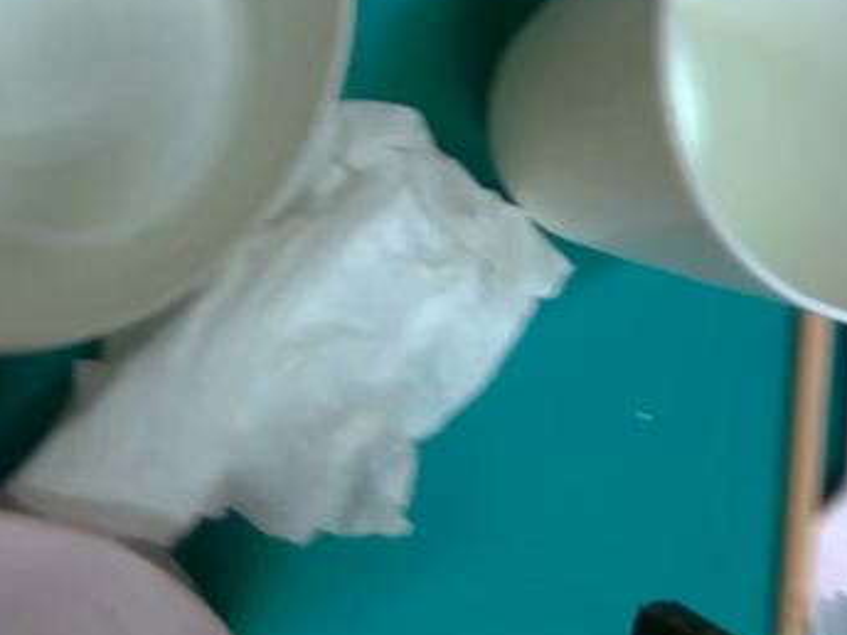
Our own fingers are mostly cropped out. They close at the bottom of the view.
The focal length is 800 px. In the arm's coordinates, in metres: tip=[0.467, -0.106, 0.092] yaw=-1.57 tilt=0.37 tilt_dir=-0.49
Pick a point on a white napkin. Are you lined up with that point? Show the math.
White napkin: at (262, 409)
Where the gripper would land: (245, 472)
Offset right in the image ≈ 0.003 m
Offset up in the image ≈ 0.014 m
Image right, in the arm's axes = (cos(yaw), sin(yaw)) = (cos(-1.57), sin(-1.57)) = (0.001, -1.000)
Image up, in the arm's axes = (-sin(yaw), cos(yaw)) = (1.000, 0.001)
Move = offset right × image right + offset up × image up = 0.003 × (0.001, -1.000) + 0.014 × (1.000, 0.001) = (0.014, -0.003) m
Goal = tip + move = (0.467, -0.106) + (0.014, -0.003) = (0.481, -0.109) m
Length of the move = √(0.014² + (-0.003)²) = 0.014 m
Lined up (within 0.02 m)? 0.014 < 0.02, so yes
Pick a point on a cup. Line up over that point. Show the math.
Cup: at (791, 114)
Where the gripper would land: (245, 472)
Offset right in the image ≈ 0.111 m
Offset up in the image ≈ 0.073 m
Image right, in the arm's axes = (cos(yaw), sin(yaw)) = (cos(-1.57), sin(-1.57)) = (0.001, -1.000)
Image up, in the arm's axes = (-sin(yaw), cos(yaw)) = (1.000, 0.001)
Move = offset right × image right + offset up × image up = 0.111 × (0.001, -1.000) + 0.073 × (1.000, 0.001) = (0.073, -0.111) m
Goal = tip + move = (0.467, -0.106) + (0.073, -0.111) = (0.540, -0.217) m
Length of the move = √(0.073² + (-0.111)²) = 0.133 m
Lined up to begin with (within 0.02 m)? 0.133 ≥ 0.02, so no
